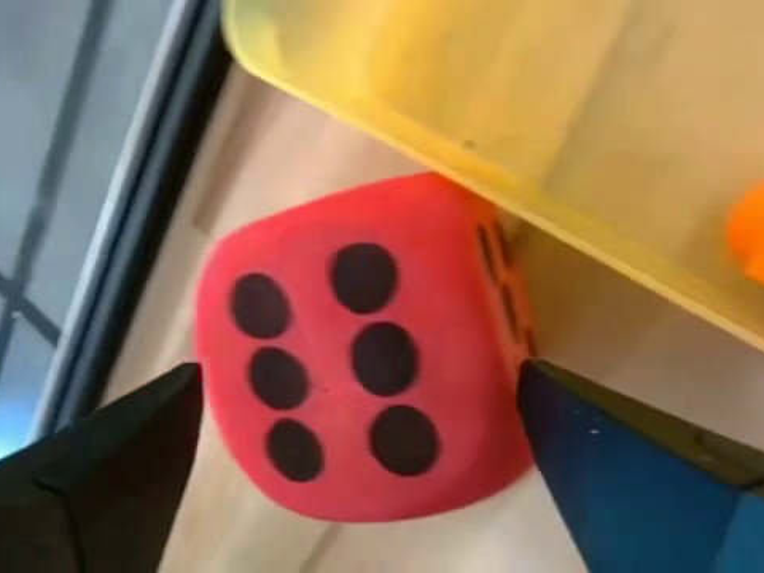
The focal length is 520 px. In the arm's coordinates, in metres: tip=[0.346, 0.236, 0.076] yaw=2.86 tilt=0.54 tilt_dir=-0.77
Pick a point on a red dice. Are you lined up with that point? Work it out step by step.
Red dice: pixel (363, 335)
Spot straight below the gripper: (379, 371)
Offset right in the picture: about -0.003 m
Offset up in the picture: about 0.007 m
Picture right, in the arm's axes = (cos(yaw), sin(yaw)) = (cos(2.86), sin(2.86)) = (-0.961, 0.278)
Picture up, in the arm's axes = (-sin(yaw), cos(yaw)) = (-0.278, -0.961)
Move = offset right * picture right + offset up * picture up = -0.003 * (-0.961, 0.278) + 0.007 * (-0.278, -0.961) = (0.001, -0.008) m
Target = tip + move = (0.346, 0.236) + (0.001, -0.008) = (0.347, 0.228) m
Length of the move = sqrt(0.001^2 + (-0.008)^2) = 0.008 m
Lined up (within 0.02 m)? 0.008 < 0.02, so yes
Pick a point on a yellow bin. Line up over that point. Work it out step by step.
Yellow bin: pixel (610, 110)
Spot straight below the gripper: (379, 371)
Offset right in the picture: about 0.046 m
Offset up in the picture: about 0.068 m
Picture right, in the arm's axes = (cos(yaw), sin(yaw)) = (cos(2.86), sin(2.86)) = (-0.961, 0.278)
Picture up, in the arm's axes = (-sin(yaw), cos(yaw)) = (-0.278, -0.961)
Move = offset right * picture right + offset up * picture up = 0.046 * (-0.961, 0.278) + 0.068 * (-0.278, -0.961) = (-0.063, -0.053) m
Target = tip + move = (0.346, 0.236) + (-0.063, -0.053) = (0.283, 0.183) m
Length of the move = sqrt((-0.063)^2 + (-0.053)^2) = 0.082 m
Lined up to begin with (within 0.02 m)? 0.082 >= 0.02, so no
